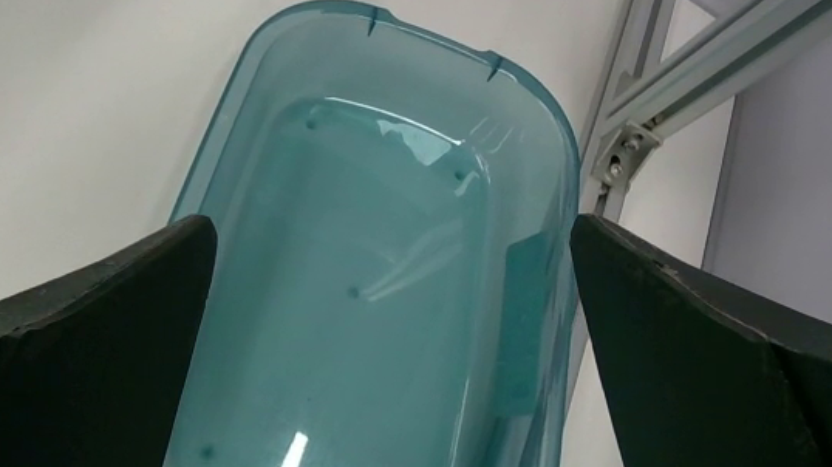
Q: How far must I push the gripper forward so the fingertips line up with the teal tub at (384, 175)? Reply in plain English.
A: I'd say 8 inches.
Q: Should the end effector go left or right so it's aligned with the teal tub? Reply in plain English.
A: left
